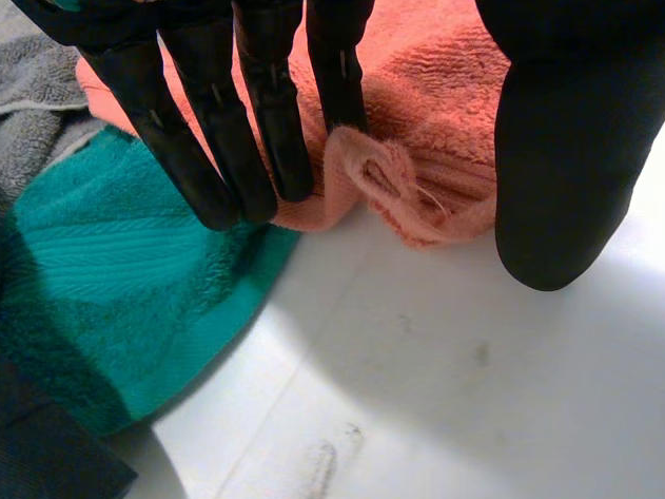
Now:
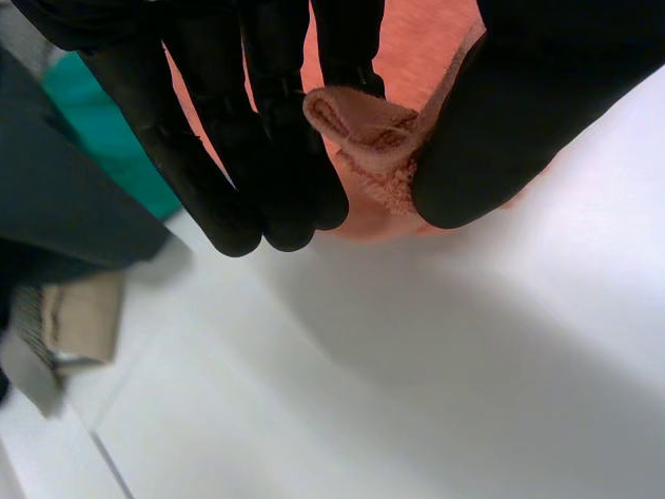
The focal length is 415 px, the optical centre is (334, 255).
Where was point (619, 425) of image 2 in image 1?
out of view
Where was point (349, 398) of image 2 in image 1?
out of view
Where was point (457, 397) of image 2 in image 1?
out of view
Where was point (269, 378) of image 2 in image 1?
out of view
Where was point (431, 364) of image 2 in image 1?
out of view
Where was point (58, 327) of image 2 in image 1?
out of view
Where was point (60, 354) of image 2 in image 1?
out of view
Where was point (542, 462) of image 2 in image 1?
out of view
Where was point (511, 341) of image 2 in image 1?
out of view
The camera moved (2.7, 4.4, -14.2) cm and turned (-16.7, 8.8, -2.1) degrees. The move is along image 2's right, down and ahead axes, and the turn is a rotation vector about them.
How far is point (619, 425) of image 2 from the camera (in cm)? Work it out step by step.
In image 1: out of view, so can't triangulate
Depth ≈ 18.5 cm
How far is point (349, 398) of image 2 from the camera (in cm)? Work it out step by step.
In image 1: out of view, so can't triangulate
Depth ≈ 22.8 cm
